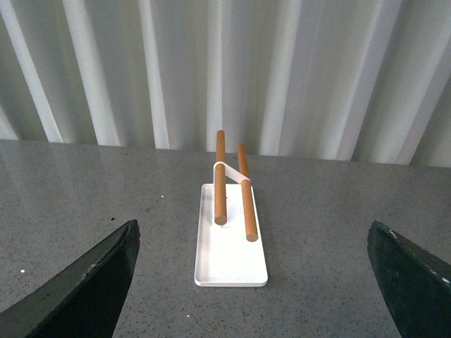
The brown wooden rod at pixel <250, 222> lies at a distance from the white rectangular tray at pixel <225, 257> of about 0.11 meters.
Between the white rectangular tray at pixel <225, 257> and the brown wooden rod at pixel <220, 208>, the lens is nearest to the brown wooden rod.
